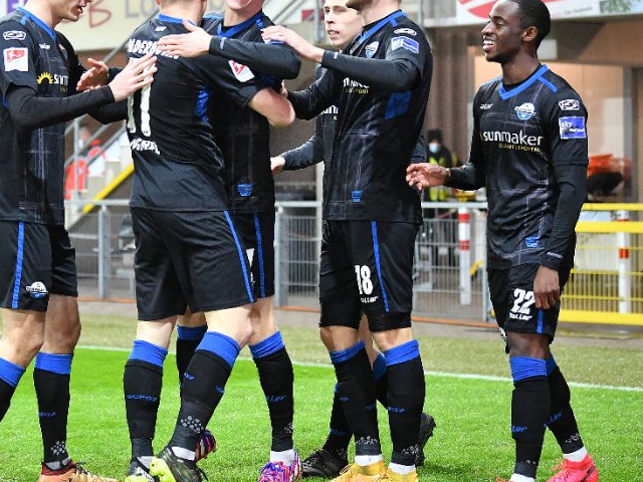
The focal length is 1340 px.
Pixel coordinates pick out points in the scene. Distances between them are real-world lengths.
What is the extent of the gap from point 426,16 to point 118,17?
4.79 m

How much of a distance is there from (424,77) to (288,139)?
13586mm

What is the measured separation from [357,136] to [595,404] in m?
3.09

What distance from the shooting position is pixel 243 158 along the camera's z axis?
5.34 meters

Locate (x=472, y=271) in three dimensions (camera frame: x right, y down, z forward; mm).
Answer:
(1476, 299, 13119)

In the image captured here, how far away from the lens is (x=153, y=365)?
523cm

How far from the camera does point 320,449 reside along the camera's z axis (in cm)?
587

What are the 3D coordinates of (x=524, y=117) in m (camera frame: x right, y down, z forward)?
(0.77, -0.47, 5.10)

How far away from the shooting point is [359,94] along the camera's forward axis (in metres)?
5.23

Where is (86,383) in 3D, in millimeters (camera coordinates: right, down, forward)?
(-1512, 916, 8695)

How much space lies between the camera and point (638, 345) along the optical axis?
10869mm

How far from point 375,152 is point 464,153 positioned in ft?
39.5

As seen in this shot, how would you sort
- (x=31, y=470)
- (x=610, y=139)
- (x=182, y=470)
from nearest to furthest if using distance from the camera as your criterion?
1. (x=182, y=470)
2. (x=31, y=470)
3. (x=610, y=139)

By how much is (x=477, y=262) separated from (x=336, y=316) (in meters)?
7.84

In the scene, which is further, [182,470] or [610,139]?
[610,139]

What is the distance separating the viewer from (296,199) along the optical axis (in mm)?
16481

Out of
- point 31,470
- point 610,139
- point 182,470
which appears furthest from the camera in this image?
point 610,139

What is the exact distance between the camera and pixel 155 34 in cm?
504

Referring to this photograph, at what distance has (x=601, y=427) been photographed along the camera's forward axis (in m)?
6.87

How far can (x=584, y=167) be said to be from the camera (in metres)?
5.02

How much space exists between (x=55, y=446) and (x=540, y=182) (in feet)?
7.20

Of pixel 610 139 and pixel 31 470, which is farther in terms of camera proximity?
pixel 610 139

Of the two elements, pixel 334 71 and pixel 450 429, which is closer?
pixel 334 71
